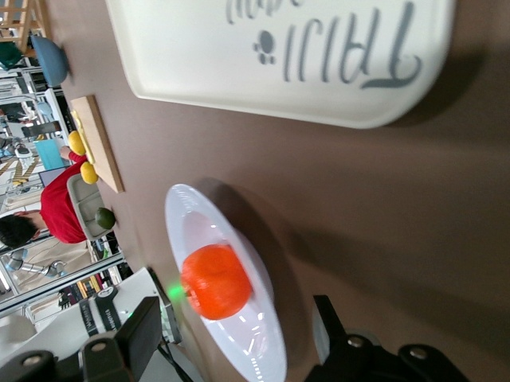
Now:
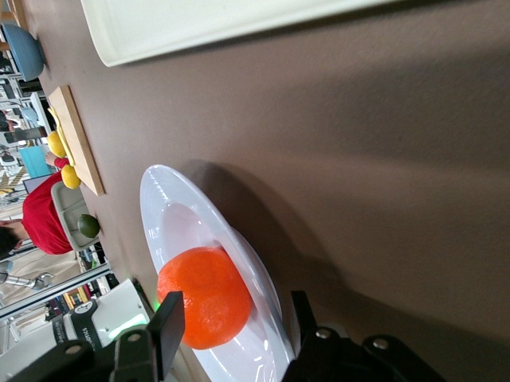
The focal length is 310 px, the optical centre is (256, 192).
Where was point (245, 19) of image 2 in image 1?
[247, 97]
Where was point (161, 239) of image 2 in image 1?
[181, 237]
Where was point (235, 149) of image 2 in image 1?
[240, 175]
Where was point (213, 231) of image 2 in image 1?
[223, 234]
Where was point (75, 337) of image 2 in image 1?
[99, 318]
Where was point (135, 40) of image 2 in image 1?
[163, 83]
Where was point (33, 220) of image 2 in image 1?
[50, 211]
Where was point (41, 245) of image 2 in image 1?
[57, 234]
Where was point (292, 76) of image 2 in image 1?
[277, 138]
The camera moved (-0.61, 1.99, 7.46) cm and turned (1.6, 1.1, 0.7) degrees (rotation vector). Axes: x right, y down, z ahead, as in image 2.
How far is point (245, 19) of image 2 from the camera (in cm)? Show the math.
Match in image 1: (247, 97)
Lens distortion: small
With the camera's turn undone = (247, 97) rotated by (-1.6, -1.1, -0.7) degrees = (240, 106)
Parallax in y = 106 - 19 = 87 px
Pixels from centre = 106 - 192 = -86 px
Depth = (focal length * move down - pixels from centre * move ahead) / parallax = (310 * 1.99 - (-86) * 7.46) / 87 = (616.9 - (-641.56)) / 87 = 1258.46 / 87 = 14.5 cm
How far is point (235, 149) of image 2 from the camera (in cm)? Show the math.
Match in image 1: (240, 175)
Lens distortion: small
With the camera's turn undone = (240, 175) rotated by (-1.6, -1.1, -0.7) degrees = (234, 184)
Parallax in y = 184 - 149 = 35 px
Pixels from centre = 184 - 192 = -8 px
Depth = (focal length * move down - pixels from centre * move ahead) / parallax = (310 * 1.99 - (-8) * 7.46) / 35 = (616.9 - (-59.68)) / 35 = 676.58 / 35 = 19.3 cm
